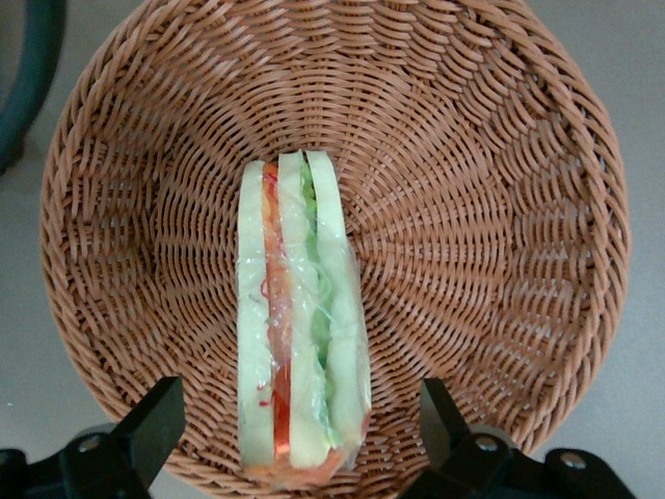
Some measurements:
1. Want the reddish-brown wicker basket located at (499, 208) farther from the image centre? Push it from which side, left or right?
left
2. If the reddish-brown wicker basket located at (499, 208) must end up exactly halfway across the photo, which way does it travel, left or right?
left
